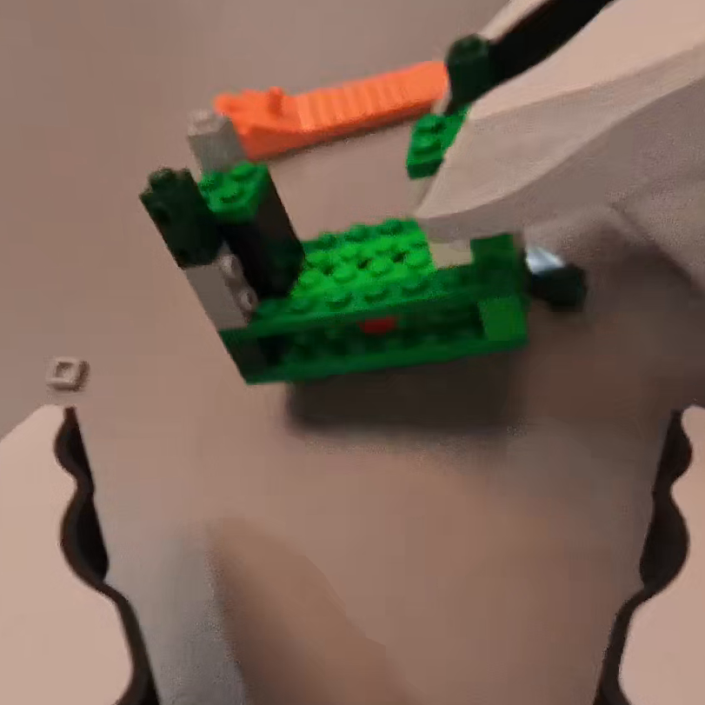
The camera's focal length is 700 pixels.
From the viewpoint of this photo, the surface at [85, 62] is 10 inches away.
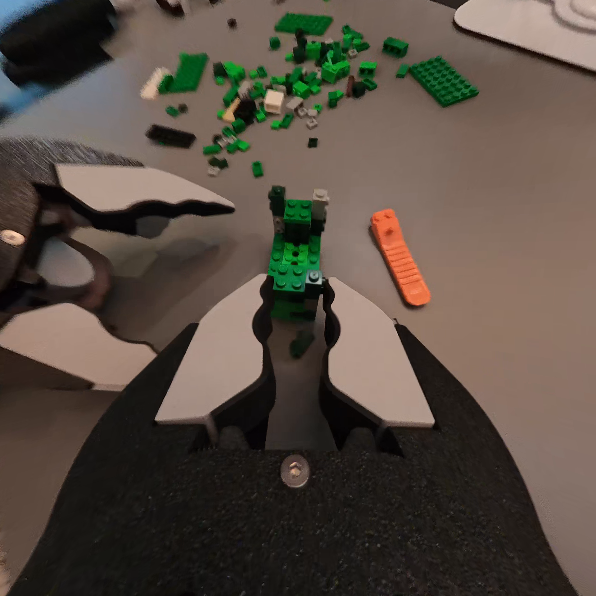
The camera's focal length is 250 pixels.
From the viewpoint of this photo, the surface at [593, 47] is 9 inches away.
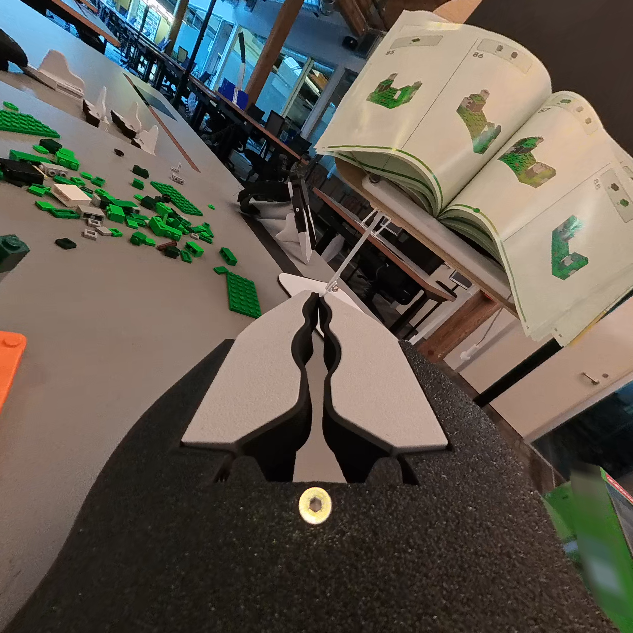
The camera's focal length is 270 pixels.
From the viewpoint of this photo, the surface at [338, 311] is 4 inches away.
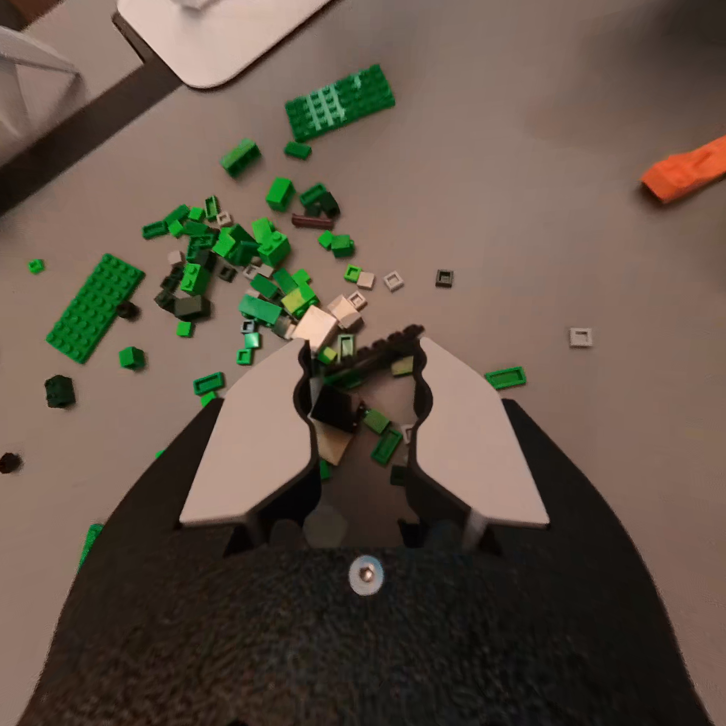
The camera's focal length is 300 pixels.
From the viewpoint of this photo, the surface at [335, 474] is 6 inches away.
